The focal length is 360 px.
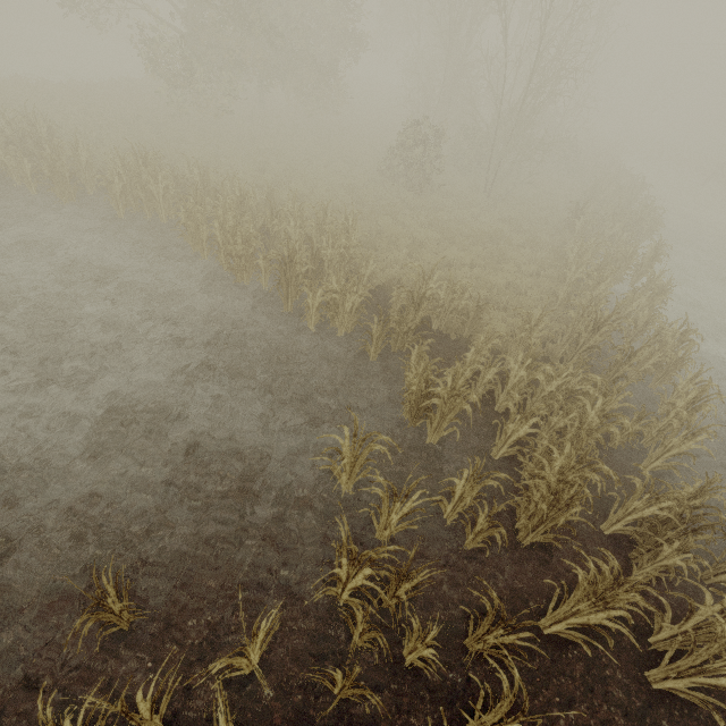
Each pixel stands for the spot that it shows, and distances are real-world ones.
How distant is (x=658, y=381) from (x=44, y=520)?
13.3 metres

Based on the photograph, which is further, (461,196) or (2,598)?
(461,196)

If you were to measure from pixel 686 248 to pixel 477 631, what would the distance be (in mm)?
24981

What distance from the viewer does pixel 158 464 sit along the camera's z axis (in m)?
5.99

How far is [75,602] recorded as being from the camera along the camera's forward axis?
4.50 meters

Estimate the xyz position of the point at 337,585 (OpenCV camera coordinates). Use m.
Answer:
(-0.34, 2.99, 4.88)

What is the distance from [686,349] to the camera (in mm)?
9047

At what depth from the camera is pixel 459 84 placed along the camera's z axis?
21.5 metres

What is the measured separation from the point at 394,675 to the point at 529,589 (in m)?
2.41

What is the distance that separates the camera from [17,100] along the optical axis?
57.8 ft

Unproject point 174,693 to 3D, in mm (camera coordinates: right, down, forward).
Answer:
(-2114, 3701, 4062)

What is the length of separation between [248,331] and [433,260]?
7167mm

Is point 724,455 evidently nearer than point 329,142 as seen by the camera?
Yes

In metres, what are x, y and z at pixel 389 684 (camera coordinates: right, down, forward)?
(0.33, 3.92, 4.43)

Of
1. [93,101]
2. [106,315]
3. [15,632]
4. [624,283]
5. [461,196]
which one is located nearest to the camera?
[15,632]

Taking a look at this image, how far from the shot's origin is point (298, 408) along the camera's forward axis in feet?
24.0

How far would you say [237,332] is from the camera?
8680 mm

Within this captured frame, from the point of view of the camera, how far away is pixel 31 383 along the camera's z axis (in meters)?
6.72

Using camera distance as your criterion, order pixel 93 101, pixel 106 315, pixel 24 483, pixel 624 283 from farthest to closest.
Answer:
pixel 93 101 → pixel 624 283 → pixel 106 315 → pixel 24 483

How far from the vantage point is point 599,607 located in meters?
4.27

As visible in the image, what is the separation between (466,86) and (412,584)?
31820mm

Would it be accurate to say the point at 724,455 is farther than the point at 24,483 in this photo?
Yes
